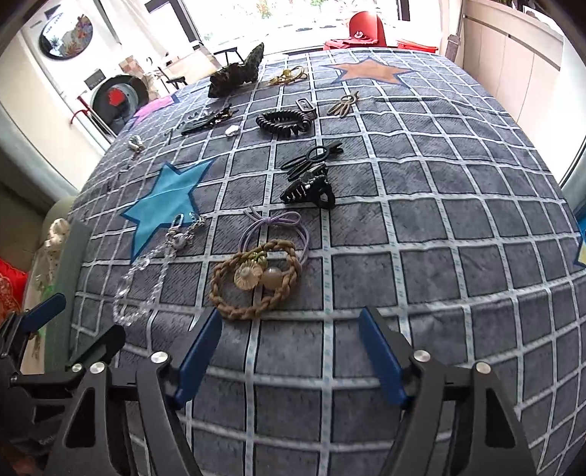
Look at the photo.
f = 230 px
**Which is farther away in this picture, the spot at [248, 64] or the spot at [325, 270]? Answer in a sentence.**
The farther one is the spot at [248, 64].

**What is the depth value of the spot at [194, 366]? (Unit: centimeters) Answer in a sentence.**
I'd say 7.3 cm.

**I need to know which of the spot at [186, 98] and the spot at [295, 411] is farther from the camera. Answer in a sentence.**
The spot at [186, 98] is farther.

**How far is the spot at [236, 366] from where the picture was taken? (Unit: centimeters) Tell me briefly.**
11.9 cm from the camera.

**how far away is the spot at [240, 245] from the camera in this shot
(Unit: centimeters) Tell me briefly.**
Somewhere near 16.0 cm.

